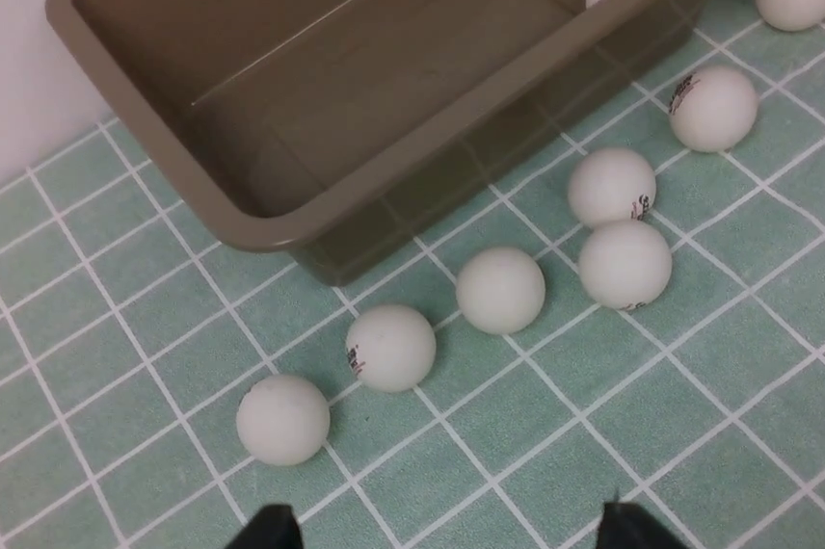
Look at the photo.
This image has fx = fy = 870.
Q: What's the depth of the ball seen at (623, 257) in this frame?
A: 373 mm.
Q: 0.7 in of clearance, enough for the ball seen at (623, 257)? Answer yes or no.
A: No.
